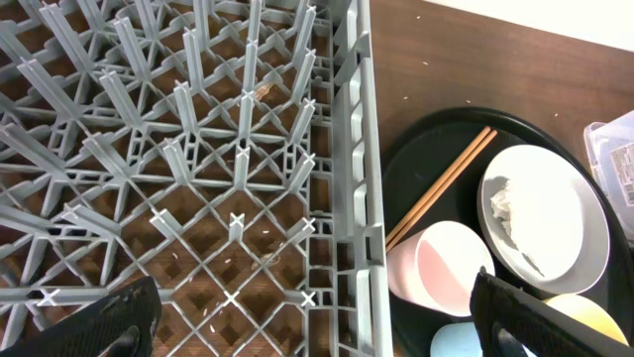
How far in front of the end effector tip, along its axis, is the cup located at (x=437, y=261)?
Close to 16.4 cm.
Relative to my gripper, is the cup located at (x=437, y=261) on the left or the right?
Looks like right.
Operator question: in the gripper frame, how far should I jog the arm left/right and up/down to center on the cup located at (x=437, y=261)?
Go 11.2 cm right and 12.8 cm down.
